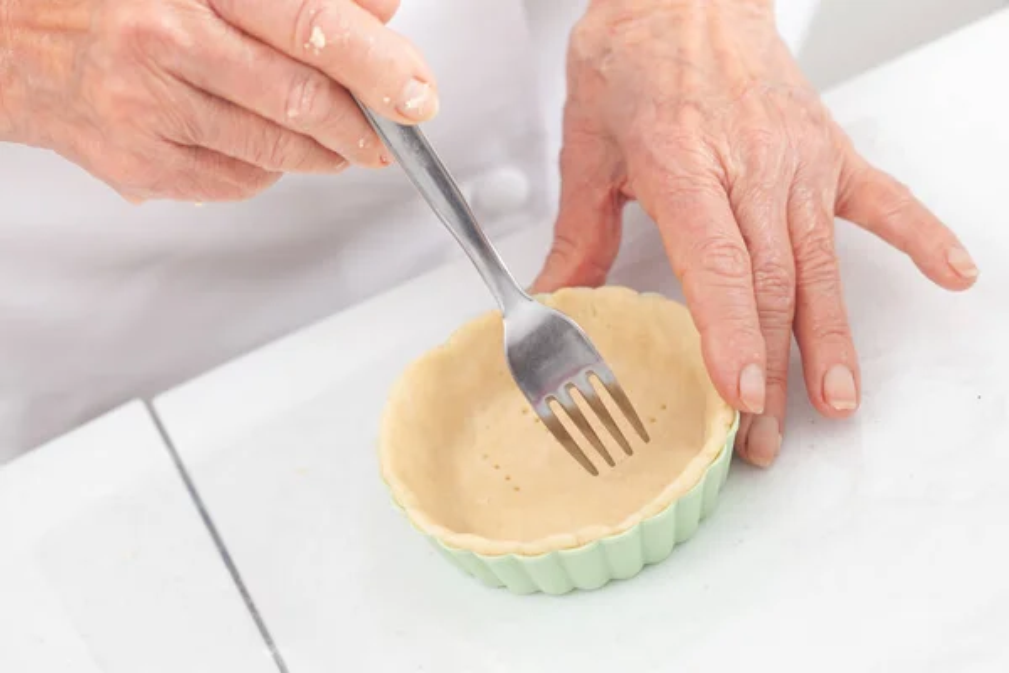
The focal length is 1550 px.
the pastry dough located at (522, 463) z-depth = 48.6 cm
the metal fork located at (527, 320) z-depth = 47.2 cm
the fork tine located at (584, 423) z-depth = 46.1 cm
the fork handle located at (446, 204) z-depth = 43.8 cm
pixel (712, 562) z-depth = 45.1 cm
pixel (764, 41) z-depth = 53.1 cm
